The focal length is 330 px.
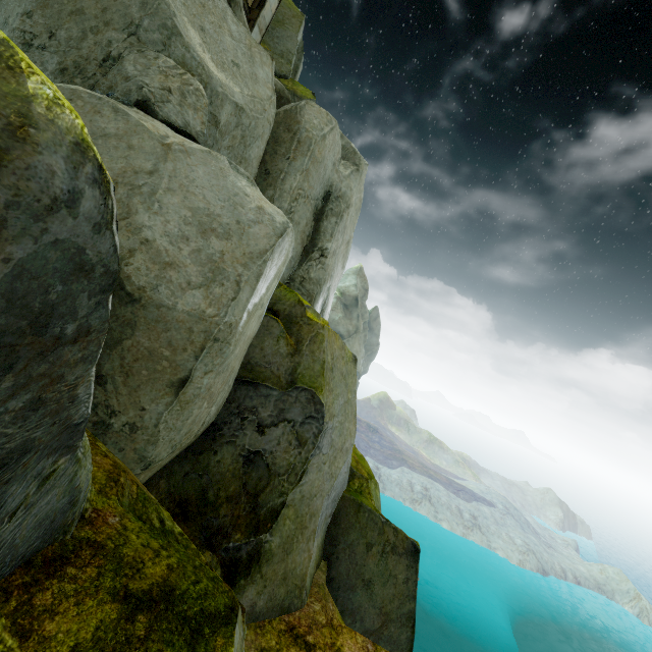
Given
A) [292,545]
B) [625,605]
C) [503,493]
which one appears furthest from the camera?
[503,493]

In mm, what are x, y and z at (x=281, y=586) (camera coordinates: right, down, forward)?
(-986, 5792, 7254)

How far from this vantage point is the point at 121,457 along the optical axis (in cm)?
471

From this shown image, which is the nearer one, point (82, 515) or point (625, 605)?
point (82, 515)

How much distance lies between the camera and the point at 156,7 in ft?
18.9

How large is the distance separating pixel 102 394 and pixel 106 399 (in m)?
0.09

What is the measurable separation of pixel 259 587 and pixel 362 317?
60.5 metres

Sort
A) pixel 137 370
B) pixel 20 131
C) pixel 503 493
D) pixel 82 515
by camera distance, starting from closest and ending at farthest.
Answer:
pixel 20 131, pixel 82 515, pixel 137 370, pixel 503 493

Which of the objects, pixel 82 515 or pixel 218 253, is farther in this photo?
pixel 218 253

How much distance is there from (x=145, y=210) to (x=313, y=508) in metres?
7.88

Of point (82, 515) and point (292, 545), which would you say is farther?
point (292, 545)

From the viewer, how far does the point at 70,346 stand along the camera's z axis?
1436 mm

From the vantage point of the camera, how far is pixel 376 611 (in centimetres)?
973

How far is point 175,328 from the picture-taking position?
4555mm

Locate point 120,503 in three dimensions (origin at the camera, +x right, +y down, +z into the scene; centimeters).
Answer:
(-190, 164, 301)

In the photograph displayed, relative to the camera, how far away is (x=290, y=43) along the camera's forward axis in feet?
55.7

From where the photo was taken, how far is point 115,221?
1.24 m

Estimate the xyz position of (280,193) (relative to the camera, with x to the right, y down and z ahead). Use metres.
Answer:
(-1.44, -4.24, 10.39)

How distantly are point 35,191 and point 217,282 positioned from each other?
156 inches

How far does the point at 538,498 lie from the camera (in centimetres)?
7825

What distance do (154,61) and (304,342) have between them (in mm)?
6600

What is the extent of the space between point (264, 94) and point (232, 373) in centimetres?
718

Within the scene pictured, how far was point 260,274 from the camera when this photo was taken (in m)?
5.25
